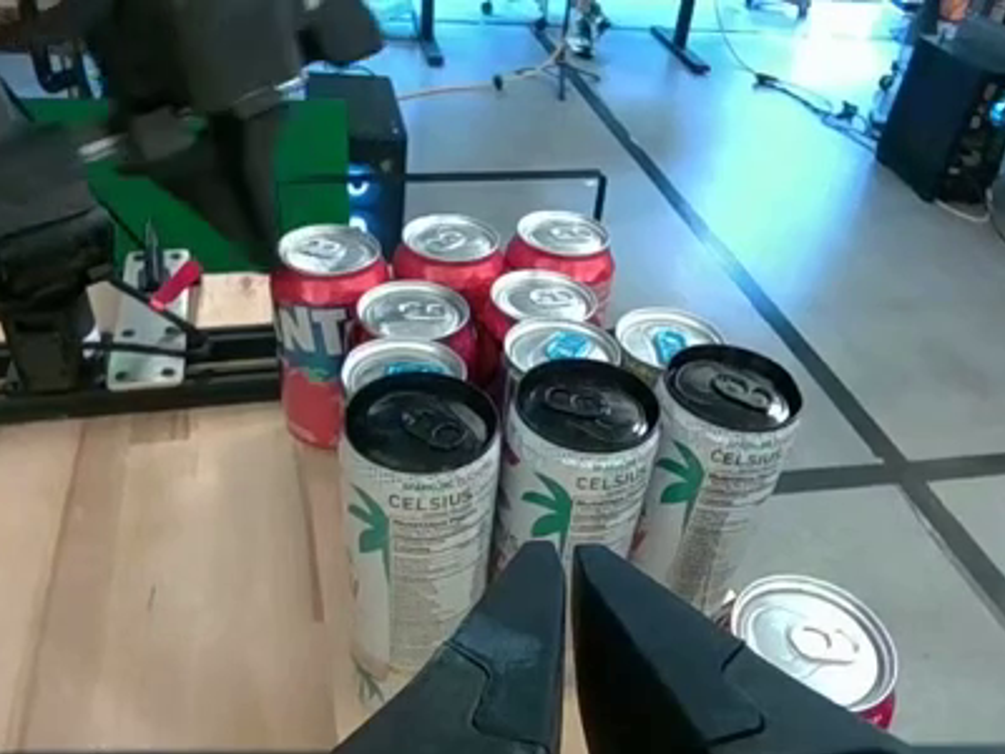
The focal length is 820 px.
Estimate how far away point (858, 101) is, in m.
3.763
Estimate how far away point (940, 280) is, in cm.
264.7
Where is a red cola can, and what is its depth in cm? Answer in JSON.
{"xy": [413, 310], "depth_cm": 39.6}
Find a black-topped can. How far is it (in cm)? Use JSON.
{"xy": [586, 410], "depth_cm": 29.9}
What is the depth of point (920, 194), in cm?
314.3
